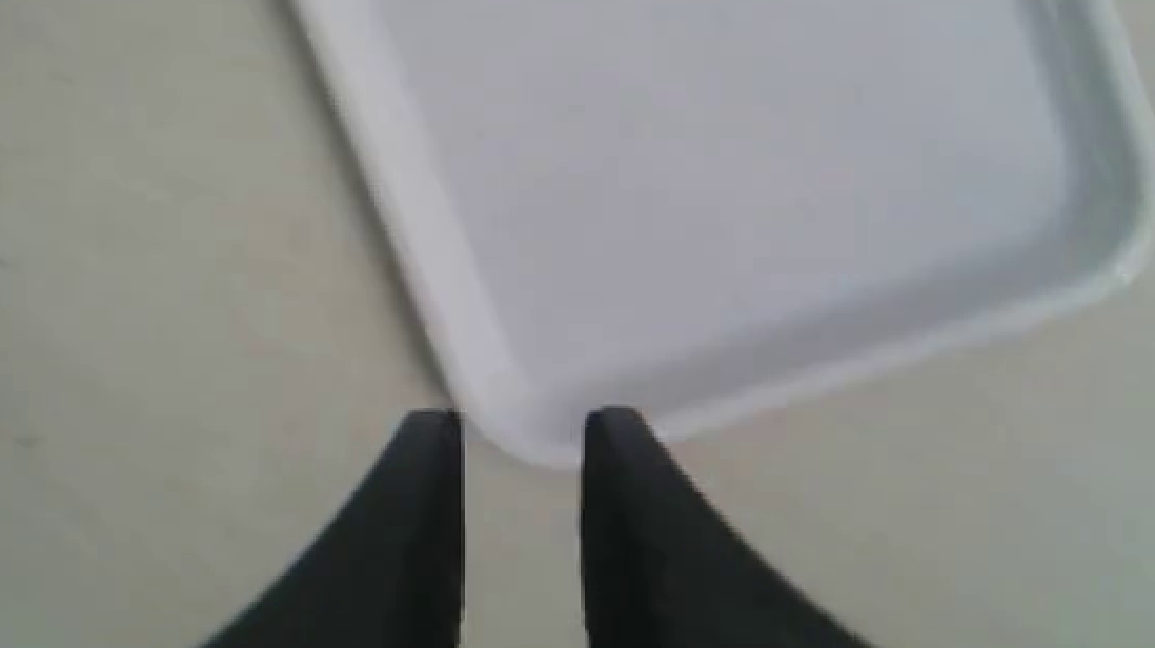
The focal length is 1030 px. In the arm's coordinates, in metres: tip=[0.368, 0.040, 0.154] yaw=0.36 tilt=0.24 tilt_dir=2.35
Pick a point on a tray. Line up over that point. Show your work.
Tray: pixel (720, 41)
Where the gripper would land: (571, 237)
Error right in the image ≈ 0.039 m
Error up in the image ≈ 0.056 m
Image right, in the arm's axes = (cos(yaw), sin(yaw)) = (cos(0.36), sin(0.36)) = (0.936, 0.352)
Image up, in the arm's axes = (-sin(yaw), cos(yaw)) = (-0.352, 0.936)
Move = error right · image right + error up · image up = 0.039 · (0.936, 0.352) + 0.056 · (-0.352, 0.936) = (0.017, 0.066) m
Goal = tip + move = (0.368, 0.040) + (0.017, 0.066) = (0.385, 0.106) m
Distance to move = √(0.017² + 0.066²) = 0.068 m
Lined up before the move (within 0.02 m)? 0.068 ≥ 0.02, so no
